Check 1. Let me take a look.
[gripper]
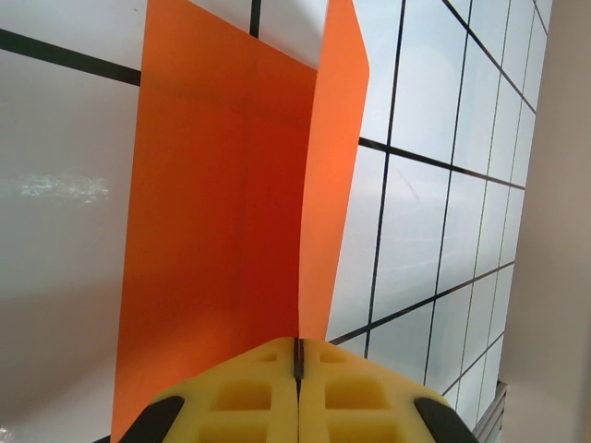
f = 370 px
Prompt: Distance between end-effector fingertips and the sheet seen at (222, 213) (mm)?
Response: The fingertips are 53 mm from the sheet seen at (222, 213).

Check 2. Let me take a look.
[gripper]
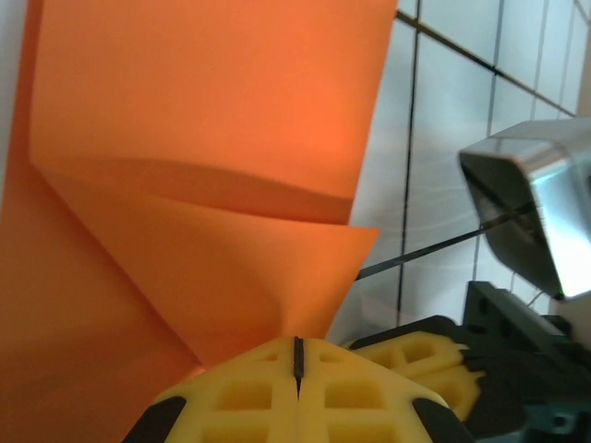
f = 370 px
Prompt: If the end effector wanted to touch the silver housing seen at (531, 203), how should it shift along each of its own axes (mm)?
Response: Roughly 57 mm to the right, 37 mm up and 13 mm forward.

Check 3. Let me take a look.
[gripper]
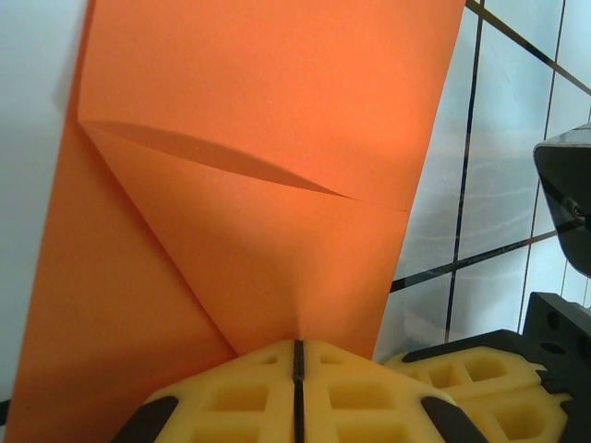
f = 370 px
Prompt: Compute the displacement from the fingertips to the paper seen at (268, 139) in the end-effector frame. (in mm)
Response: I'd say 7 mm to the left, 53 mm up and 12 mm forward.

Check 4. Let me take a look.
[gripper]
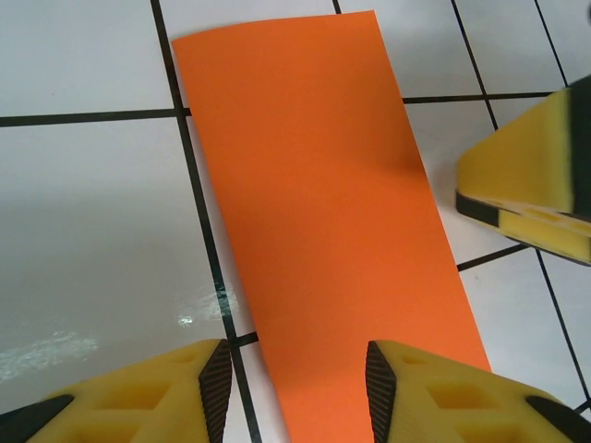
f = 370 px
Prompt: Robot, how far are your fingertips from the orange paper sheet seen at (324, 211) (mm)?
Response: That's about 87 mm.

